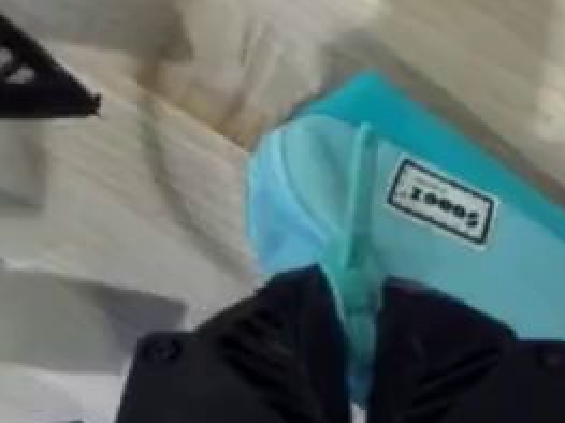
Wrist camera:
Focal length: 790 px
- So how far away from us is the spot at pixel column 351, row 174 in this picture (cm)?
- 20.9 centimetres
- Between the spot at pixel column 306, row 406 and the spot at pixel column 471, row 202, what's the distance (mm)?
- 90 millimetres
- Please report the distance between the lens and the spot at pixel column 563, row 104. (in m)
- 0.280 metres
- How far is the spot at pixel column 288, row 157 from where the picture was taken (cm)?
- 21.3 centimetres
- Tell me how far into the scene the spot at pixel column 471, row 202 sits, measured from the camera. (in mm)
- 213 millimetres
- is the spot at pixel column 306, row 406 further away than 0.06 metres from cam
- Yes
